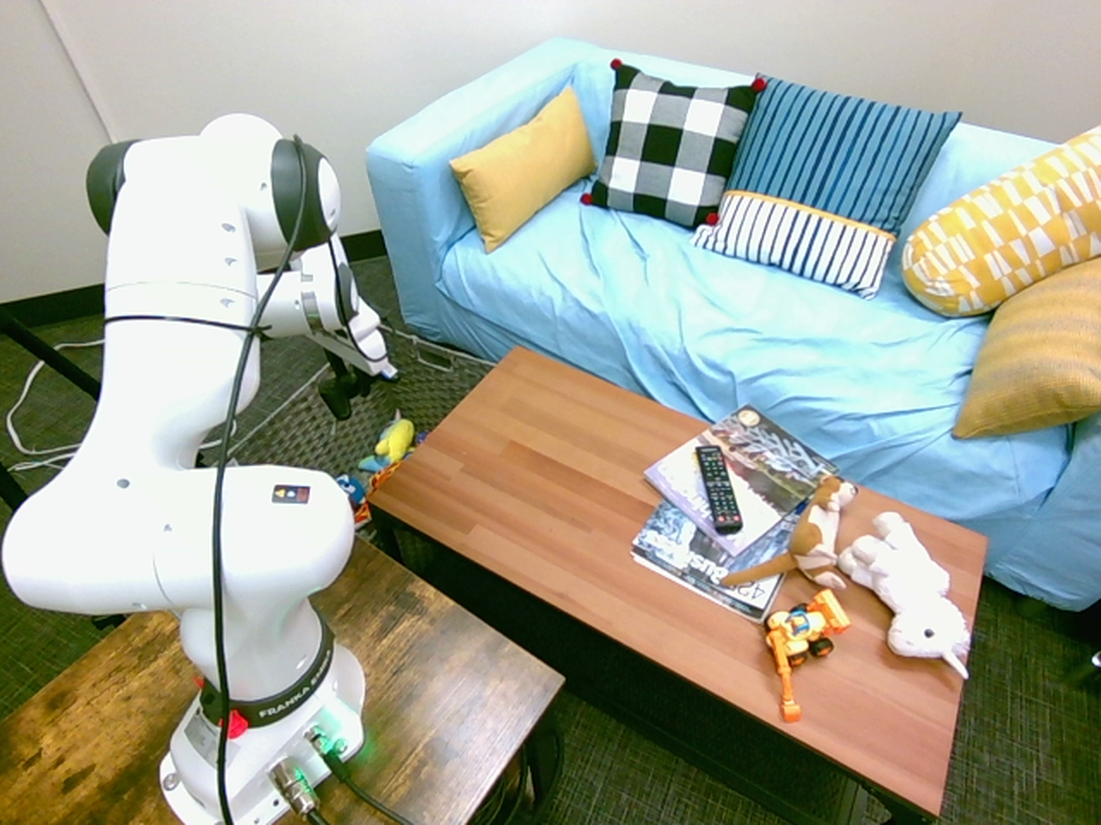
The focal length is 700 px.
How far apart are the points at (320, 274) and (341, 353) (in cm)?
21.8
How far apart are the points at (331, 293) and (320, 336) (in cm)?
23.0
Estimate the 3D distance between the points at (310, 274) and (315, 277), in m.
0.011
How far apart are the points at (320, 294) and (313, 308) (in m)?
0.026
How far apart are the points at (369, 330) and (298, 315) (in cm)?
15.2
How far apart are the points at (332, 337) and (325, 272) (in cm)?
20.0
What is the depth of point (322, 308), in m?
1.051
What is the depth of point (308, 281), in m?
1.052
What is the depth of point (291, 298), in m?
1.040
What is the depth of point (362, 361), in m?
1.219
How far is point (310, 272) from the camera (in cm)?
106.0
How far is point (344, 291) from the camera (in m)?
1.058
